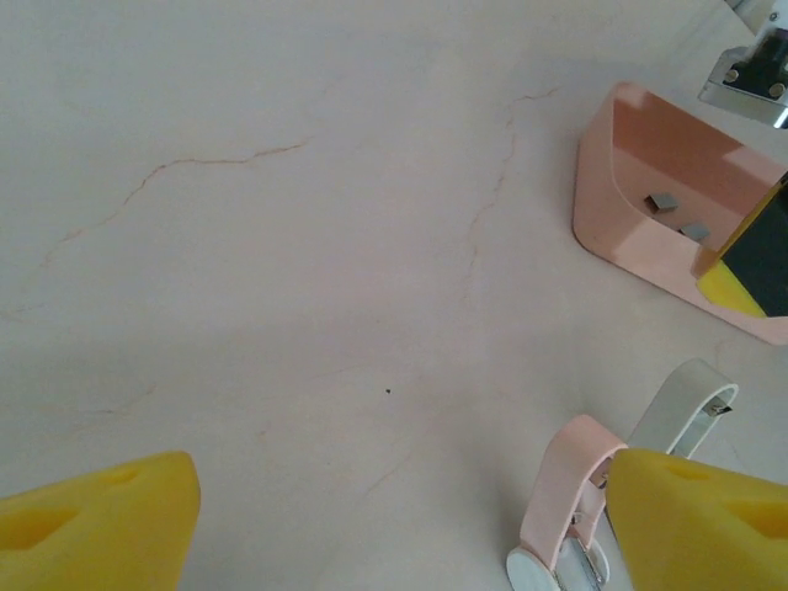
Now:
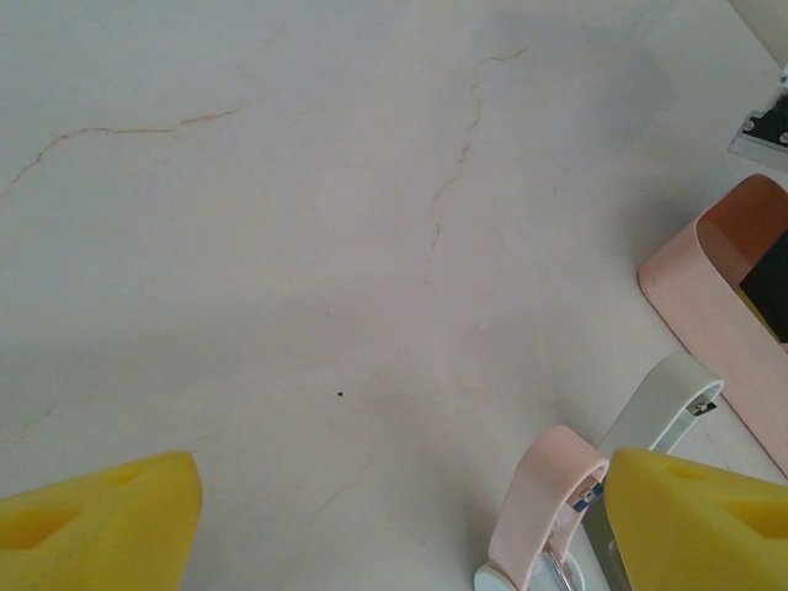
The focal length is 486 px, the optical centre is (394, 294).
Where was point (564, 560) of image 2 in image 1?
[590, 546]
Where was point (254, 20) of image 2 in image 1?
[315, 67]
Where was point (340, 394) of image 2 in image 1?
[388, 391]
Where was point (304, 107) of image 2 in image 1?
[358, 142]
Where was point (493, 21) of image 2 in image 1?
[527, 63]
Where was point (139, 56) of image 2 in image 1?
[221, 99]
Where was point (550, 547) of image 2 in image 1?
[577, 533]
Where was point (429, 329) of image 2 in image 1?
[467, 338]
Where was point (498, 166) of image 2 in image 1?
[531, 195]
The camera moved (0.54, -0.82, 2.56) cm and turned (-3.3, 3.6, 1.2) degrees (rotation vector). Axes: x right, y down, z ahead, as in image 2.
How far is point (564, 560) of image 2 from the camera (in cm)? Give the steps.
Match in image 1: (590, 546)
Lens distortion: small
With the camera's turn undone = (590, 546) rotated by (3.3, -3.6, -1.2) degrees = (555, 503)
Parallax in y = 503 − 560 = -57 px
Pixels from centre = 503 − 294 = 209 px
Depth = (focal length × move down − pixels from centre × move ahead) ÷ parallax = (486 × (-0.82) − 209 × 2.56) ÷ (-57) = (-398.52 − 535.04) ÷ (-57) = -933.56 ÷ (-57) = 16.4 cm
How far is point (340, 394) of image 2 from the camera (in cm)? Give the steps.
Match in image 1: (388, 391)
Lens distortion: small
With the camera's turn undone = (388, 391) rotated by (3.3, -3.6, -1.2) degrees = (359, 363)
Parallax in y = 363 − 394 = -31 px
Pixels from centre = 363 − 294 = 69 px
Depth = (focal length × move down − pixels from centre × move ahead) ÷ parallax = (486 × (-0.82) − 69 × 2.56) ÷ (-31) = (-398.52 − 176.64) ÷ (-31) = -575.16 ÷ (-31) = 18.6 cm
